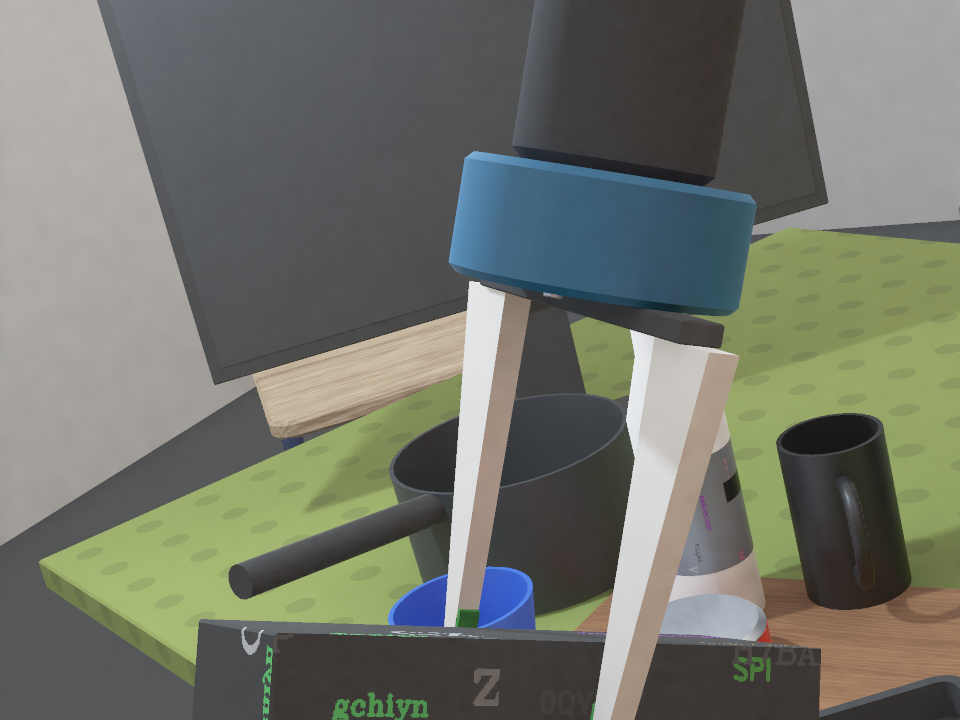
Query: What's the depth to the pot near <530, 518>?
Options: 18.5 cm | 34.2 cm | 63.2 cm | 116.9 cm
Result: 116.9 cm
Query: What distance is the mug near <844, 511> from the camera at?
Options: 107.3 cm | 75.0 cm
Result: 107.3 cm
Query: distance camera the spot at pixel <154, 472>
Options: 228.3 cm | 410.9 cm | 126.8 cm
Result: 410.9 cm
Query: What's the z-distance of the spot at pixel <567, 439> from the camera?
Options: 77.4 cm | 131.7 cm
Result: 131.7 cm
Query: Need the farther of the spot at pixel <235, 701> and the spot at pixel <755, 631> from the camera.
Options: the spot at pixel <235, 701> | the spot at pixel <755, 631>
Result: the spot at pixel <755, 631>
Query: The spot at pixel <727, 281> or the spot at pixel <765, 16>: which one is nearer the camera?
Options: the spot at pixel <727, 281> | the spot at pixel <765, 16>
Result: the spot at pixel <727, 281>
Query: So how far is the pot near <530, 518> from the spot at pixel <154, 472>?
Options: 304.6 cm | 520.8 cm
Result: 304.6 cm
Query: camera to the spot at pixel <780, 169> distance pls
Options: 90.1 cm | 222.9 cm | 57.3 cm | 141.7 cm
Result: 141.7 cm
